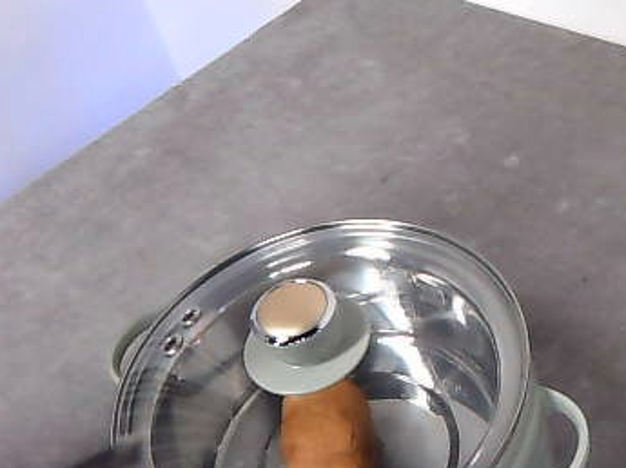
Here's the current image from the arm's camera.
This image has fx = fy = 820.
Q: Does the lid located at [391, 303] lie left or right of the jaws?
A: left
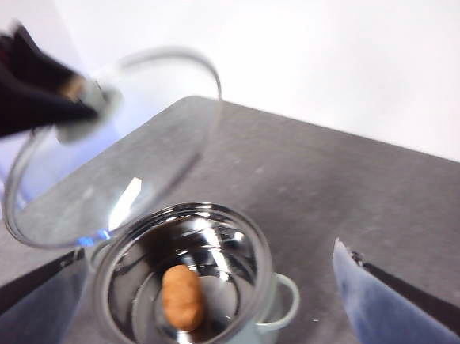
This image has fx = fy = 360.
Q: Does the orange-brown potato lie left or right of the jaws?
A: left
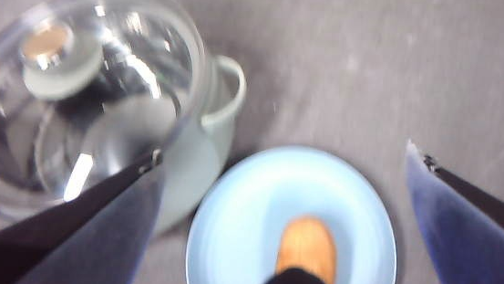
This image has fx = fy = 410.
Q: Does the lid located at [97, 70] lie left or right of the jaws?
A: left
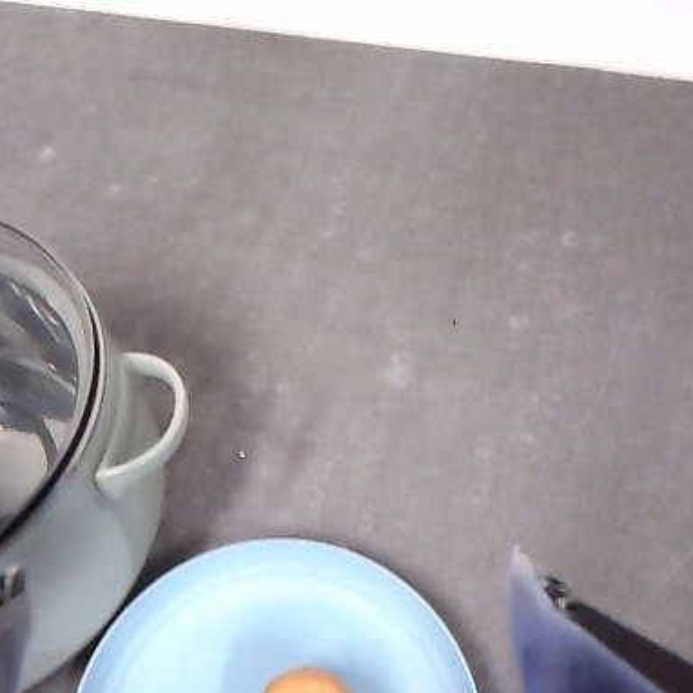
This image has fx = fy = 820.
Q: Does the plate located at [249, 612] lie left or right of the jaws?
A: left
